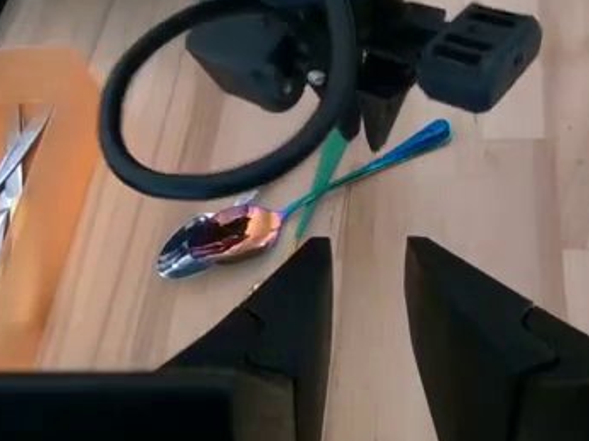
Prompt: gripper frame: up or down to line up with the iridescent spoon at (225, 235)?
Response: It's down in the gripper's frame.

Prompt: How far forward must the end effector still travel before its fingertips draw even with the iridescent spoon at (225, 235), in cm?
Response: 24.0 cm ahead.

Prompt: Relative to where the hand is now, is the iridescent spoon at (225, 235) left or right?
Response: Left, that's it.

